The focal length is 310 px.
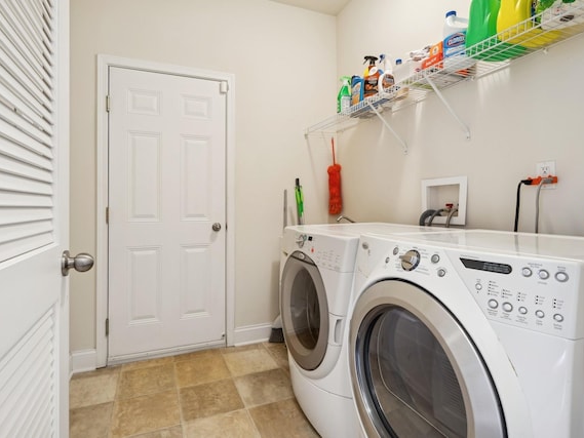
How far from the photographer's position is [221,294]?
2.29m

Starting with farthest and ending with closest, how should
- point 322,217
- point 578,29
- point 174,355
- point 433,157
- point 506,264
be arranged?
point 322,217
point 174,355
point 433,157
point 578,29
point 506,264

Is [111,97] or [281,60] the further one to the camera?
[281,60]

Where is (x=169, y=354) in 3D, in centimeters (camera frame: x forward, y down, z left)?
(214, 95, 86)

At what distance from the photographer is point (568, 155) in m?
1.20

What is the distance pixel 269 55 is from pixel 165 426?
2511mm

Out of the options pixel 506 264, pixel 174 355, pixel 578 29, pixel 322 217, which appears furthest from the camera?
pixel 322 217

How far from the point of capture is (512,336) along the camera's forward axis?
656 mm

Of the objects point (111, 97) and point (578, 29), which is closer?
point (578, 29)

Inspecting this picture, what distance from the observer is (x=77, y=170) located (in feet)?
6.23

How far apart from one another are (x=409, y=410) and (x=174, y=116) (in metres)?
2.11

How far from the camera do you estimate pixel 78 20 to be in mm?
1892

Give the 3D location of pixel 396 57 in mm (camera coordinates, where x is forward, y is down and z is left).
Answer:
(2015, -1032, -665)

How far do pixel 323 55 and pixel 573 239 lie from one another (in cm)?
226

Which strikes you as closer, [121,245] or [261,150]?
[121,245]

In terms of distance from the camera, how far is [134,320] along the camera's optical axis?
204 cm

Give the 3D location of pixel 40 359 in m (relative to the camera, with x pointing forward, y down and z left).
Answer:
(0.63, 0.30, 0.54)

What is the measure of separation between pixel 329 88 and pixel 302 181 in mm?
843

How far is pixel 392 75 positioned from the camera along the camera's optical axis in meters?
1.75

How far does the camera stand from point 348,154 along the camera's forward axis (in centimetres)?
250

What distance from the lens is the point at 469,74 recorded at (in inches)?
59.3

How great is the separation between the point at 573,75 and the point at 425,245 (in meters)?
0.96

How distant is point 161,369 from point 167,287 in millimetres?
520
